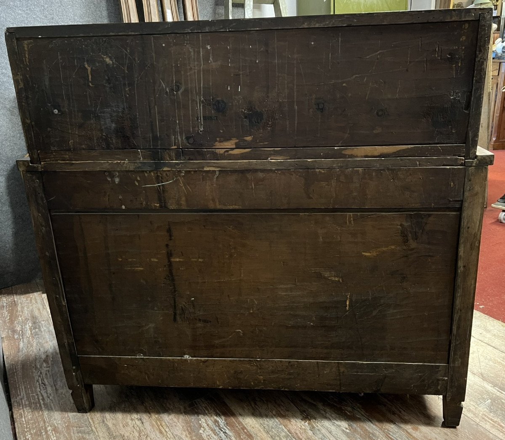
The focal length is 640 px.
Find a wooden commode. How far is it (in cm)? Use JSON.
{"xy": [257, 199], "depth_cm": 157.0}
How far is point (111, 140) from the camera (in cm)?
156.4
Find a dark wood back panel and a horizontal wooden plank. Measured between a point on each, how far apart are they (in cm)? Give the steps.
Dark wood back panel: at (251, 85), depth ≈ 149.6 cm
Horizontal wooden plank: at (243, 23), depth ≈ 144.8 cm
Offset in the image plane ≈ 13.1 cm
Depth offset = 149.6 - 144.8 = 4.8 cm
Total distance = √(offset in the image plane² + depth offset²) = √(13.1² + 4.8²) = 14.0 cm
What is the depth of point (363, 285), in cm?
162.3
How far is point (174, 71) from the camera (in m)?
1.501
